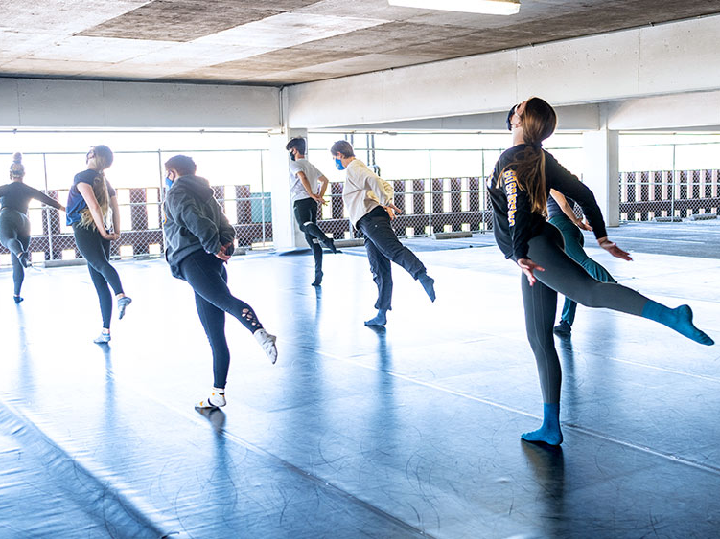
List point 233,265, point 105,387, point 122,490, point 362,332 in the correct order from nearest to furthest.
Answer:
point 122,490 → point 105,387 → point 362,332 → point 233,265

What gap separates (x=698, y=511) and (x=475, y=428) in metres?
1.27

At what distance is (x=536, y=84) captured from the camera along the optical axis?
10.9m

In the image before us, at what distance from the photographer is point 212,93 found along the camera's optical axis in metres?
14.6

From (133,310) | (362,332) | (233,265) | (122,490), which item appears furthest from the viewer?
(233,265)

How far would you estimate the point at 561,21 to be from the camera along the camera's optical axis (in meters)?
9.06

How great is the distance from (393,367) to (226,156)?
62.4 feet

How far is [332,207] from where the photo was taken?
57.6 feet

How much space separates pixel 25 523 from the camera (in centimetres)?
318

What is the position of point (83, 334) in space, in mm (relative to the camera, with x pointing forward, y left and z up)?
(7121, 2295, -542)

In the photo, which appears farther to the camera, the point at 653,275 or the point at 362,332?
the point at 653,275

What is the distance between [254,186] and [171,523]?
20.6m

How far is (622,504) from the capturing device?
3234mm

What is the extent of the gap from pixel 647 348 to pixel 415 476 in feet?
9.84

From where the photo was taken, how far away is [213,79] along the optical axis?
14136 millimetres

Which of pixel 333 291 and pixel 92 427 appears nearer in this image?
pixel 92 427

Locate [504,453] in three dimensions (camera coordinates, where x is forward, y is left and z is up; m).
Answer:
(3.86, -0.65, -0.82)

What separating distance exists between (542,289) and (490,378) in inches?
60.1

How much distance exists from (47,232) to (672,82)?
32.3 ft

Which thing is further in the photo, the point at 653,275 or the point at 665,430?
the point at 653,275

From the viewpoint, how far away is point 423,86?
40.9 feet

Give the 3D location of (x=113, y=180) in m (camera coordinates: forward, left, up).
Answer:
(20.68, 5.94, 2.15)

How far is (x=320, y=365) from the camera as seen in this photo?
5711 mm
